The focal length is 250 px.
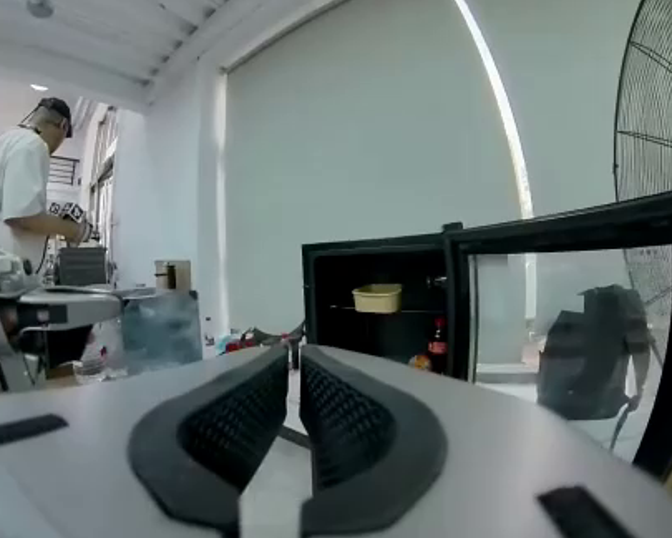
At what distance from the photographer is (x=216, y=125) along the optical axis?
5.108 feet

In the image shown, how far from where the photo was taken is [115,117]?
327.2cm

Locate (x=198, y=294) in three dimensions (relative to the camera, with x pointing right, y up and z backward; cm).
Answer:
(-89.1, -19.1, -149.3)

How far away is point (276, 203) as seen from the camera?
1.421 metres

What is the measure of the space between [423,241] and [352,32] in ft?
4.554

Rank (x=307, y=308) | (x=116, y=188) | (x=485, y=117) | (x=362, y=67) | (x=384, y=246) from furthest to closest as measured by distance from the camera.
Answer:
(x=116, y=188), (x=362, y=67), (x=485, y=117), (x=307, y=308), (x=384, y=246)

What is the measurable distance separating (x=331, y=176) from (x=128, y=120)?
10.047 ft

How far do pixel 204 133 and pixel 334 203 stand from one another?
3.791 feet

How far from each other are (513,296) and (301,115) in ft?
4.550

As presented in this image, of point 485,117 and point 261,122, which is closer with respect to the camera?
point 485,117

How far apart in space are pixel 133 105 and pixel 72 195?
4899mm

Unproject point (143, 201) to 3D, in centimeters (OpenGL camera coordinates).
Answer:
(-182.6, 59.9, -189.4)

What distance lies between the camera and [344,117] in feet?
3.833

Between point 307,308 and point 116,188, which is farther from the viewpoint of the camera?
point 116,188

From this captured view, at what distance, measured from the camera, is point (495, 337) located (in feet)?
1.384

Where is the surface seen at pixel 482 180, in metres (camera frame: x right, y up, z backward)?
(0.612, 0.343, -0.941)

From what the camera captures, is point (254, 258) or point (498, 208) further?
point (254, 258)

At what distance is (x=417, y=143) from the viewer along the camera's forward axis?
1034 mm

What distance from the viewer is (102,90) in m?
1.399

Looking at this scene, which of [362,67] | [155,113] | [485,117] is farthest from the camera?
[155,113]

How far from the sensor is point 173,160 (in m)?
1.607

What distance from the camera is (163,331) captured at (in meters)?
1.262

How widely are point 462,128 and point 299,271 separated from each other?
1.068m
